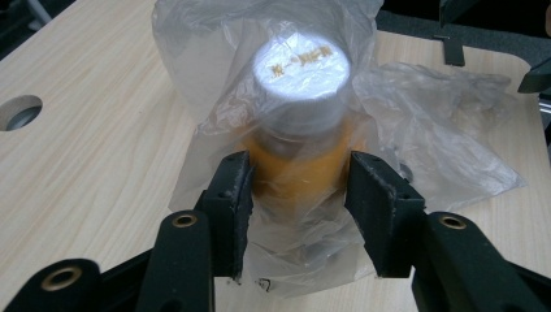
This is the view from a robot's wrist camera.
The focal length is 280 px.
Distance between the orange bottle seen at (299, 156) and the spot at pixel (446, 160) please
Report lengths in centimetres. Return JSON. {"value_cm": 21.8}
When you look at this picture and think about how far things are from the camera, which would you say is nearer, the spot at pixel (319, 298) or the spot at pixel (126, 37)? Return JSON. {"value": "spot at pixel (319, 298)"}
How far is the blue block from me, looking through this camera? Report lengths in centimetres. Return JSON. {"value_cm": null}
